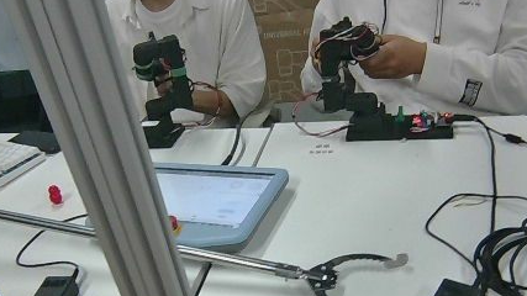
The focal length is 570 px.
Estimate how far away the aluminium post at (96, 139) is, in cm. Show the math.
Real size ≈ 6.4 cm
Endpoints: (63, 152), (139, 124)
Apparent size = √((139 − 63)² + (152 − 124)²) = 81 px
Depth = focal length × real size ÷ apparent size = 570 × 6.4 ÷ 81 = 45.0 cm
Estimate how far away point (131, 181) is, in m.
0.455
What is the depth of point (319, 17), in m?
1.415
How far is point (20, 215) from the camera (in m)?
0.901
